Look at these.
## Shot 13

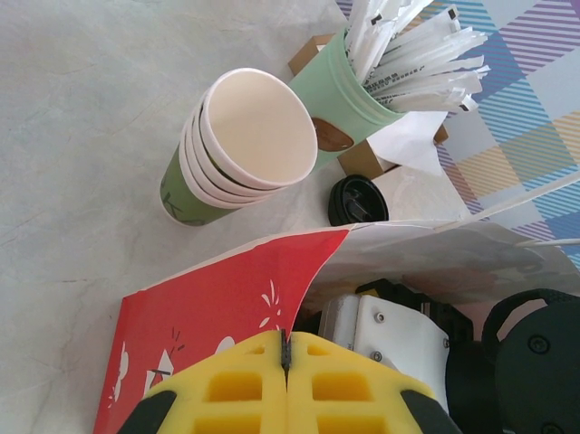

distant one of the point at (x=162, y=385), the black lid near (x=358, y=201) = black lid near (x=358, y=201)
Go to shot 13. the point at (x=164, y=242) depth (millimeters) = 338
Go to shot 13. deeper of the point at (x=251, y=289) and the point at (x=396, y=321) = point at (x=396, y=321)
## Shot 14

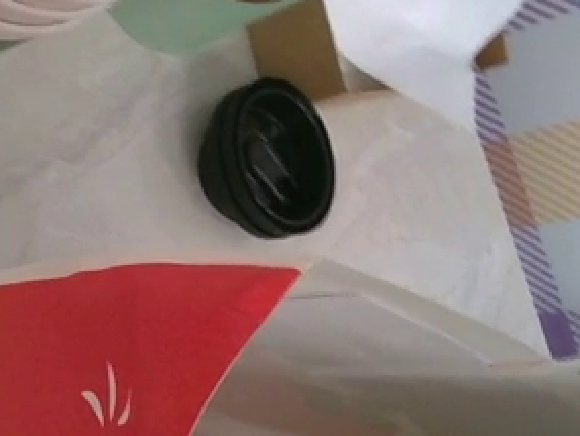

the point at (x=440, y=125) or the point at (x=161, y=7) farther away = point at (x=440, y=125)
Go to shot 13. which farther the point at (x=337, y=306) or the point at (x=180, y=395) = point at (x=337, y=306)
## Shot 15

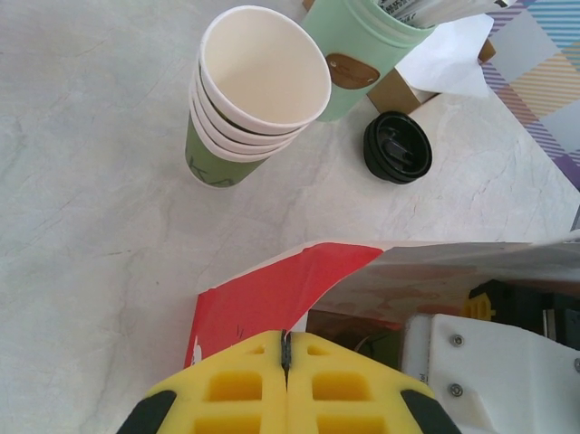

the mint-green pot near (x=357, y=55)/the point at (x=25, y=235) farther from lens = mint-green pot near (x=357, y=55)
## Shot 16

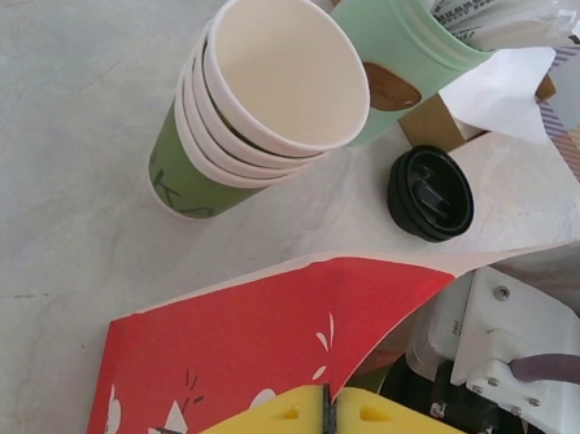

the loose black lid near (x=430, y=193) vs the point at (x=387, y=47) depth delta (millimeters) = 118
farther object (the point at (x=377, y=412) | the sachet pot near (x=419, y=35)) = sachet pot near (x=419, y=35)
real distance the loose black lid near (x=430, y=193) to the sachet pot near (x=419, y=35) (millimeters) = 175
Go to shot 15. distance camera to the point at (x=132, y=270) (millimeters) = 307
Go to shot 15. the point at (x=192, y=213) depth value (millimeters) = 340
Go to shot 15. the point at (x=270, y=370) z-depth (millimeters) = 71
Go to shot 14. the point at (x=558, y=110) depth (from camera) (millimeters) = 742
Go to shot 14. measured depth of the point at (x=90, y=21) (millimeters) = 409
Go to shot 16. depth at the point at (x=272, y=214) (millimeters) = 401
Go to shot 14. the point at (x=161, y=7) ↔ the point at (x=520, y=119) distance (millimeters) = 444
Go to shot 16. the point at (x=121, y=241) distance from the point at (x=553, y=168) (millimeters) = 541
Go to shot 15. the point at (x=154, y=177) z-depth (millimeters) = 335
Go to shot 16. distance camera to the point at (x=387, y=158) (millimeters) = 485
